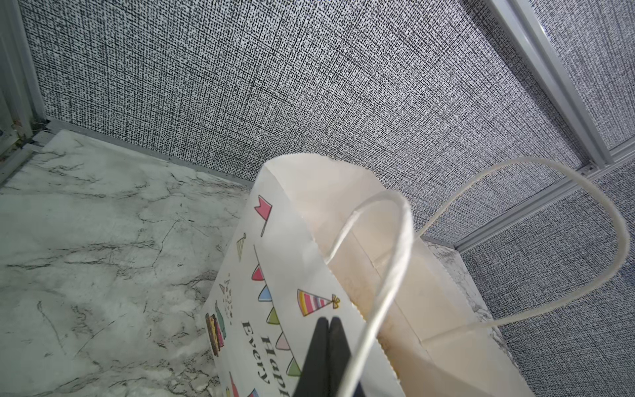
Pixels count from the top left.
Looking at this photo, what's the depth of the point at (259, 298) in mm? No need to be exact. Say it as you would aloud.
One hundred forty-nine millimetres.
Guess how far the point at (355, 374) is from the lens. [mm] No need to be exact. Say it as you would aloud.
Sixty-three millimetres.
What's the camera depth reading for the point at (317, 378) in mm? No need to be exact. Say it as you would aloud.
Sixty-two millimetres.
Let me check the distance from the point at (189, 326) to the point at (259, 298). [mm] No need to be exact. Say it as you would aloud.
Two hundred five millimetres.
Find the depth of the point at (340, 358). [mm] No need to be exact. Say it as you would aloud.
Sixty-nine millimetres.
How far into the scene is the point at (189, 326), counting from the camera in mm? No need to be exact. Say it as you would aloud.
Two hundred eighty-three millimetres.
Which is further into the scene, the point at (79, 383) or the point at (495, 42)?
The point at (495, 42).
